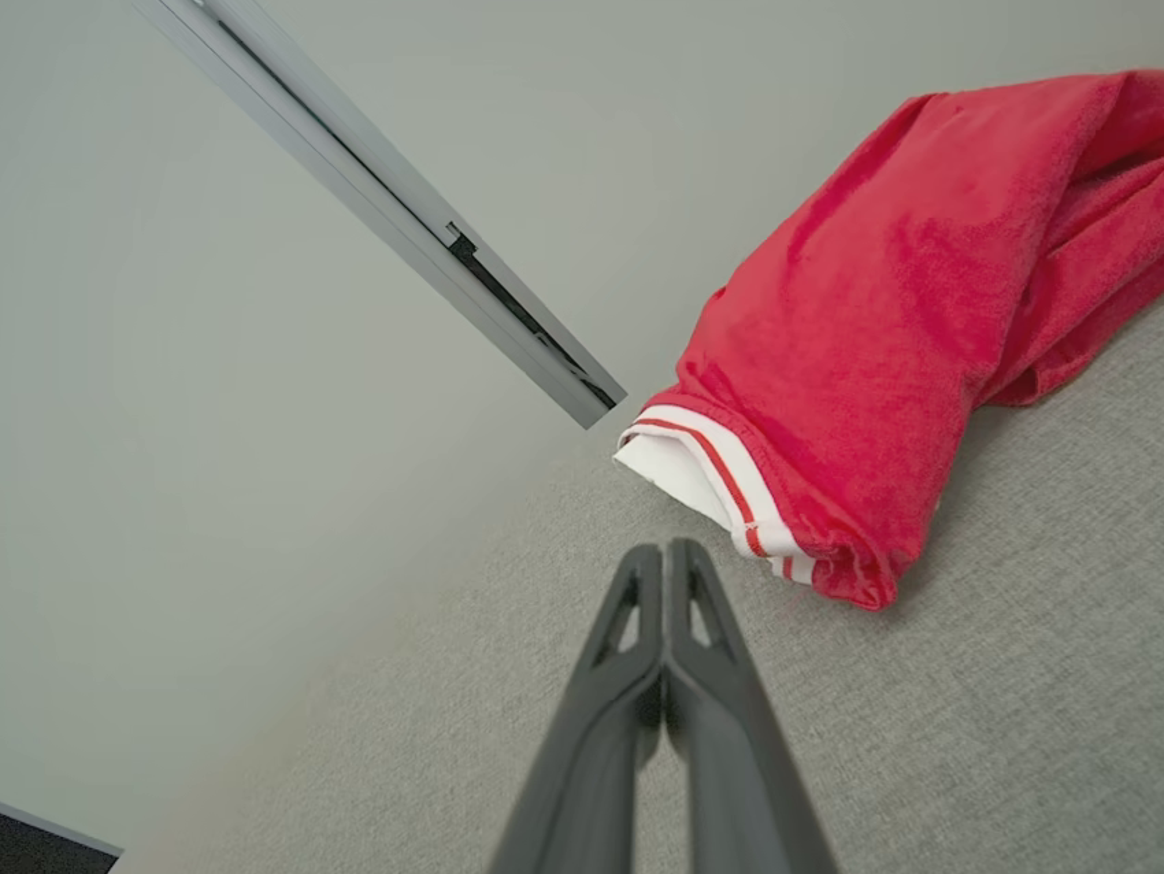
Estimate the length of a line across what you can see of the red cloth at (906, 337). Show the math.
True size ≈ 18.6 cm
Opposite edges: (733, 520), (1159, 71)
Size in the image = sqrt((1159 - 733)^2 + (520 - 71)^2) = 619 px
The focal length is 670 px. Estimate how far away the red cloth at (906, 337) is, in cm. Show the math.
Distance = focal length * true size / size in the image = 670 * 18.6 / 619 = 20.1 cm
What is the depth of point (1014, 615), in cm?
17.7
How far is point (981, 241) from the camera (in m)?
0.196
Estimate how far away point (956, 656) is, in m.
0.180
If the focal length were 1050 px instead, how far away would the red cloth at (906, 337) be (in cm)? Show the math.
Distance = focal length * true size / size in the image = 1050 * 18.6 / 619 = 31.6 cm
